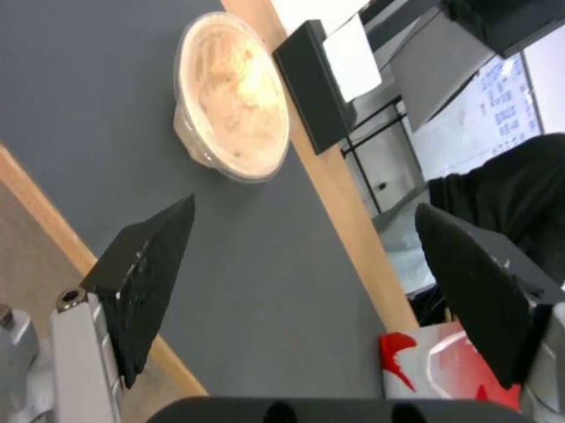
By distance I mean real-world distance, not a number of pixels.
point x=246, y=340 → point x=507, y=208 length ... 48.7 inches
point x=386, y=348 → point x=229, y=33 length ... 22.1 inches
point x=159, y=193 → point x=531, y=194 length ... 52.5 inches
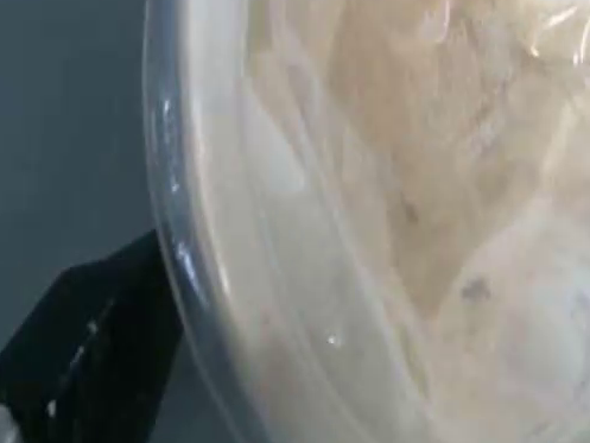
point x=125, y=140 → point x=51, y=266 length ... 1.0 inches
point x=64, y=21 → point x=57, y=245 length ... 1.4 inches
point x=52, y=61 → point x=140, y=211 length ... 1.1 inches
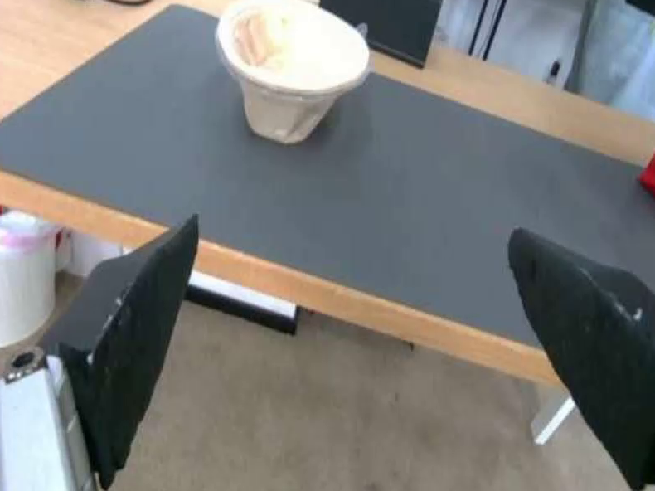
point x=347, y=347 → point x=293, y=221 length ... 40.7 inches
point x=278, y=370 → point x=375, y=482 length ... 14.3 inches
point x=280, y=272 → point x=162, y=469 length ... 34.1 inches
